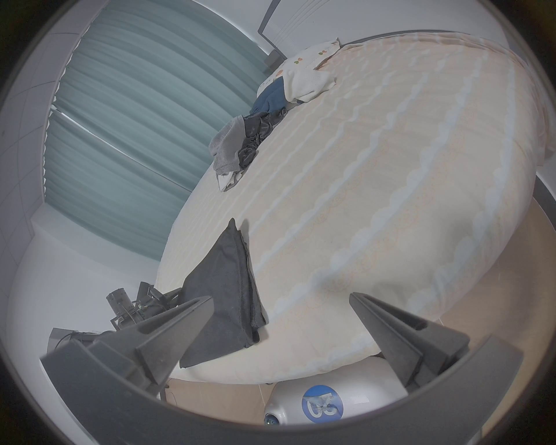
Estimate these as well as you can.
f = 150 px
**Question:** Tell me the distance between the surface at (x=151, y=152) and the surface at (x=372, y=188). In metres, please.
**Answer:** About 1.981m

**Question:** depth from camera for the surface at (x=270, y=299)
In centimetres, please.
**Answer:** About 18.1cm

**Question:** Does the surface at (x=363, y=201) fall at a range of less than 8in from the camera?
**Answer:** Yep

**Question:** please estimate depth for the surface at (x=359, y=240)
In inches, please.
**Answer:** About 5.4in

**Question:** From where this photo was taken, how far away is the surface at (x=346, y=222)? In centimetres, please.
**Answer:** About 15.5cm

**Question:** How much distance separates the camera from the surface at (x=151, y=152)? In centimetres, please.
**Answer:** About 124.1cm

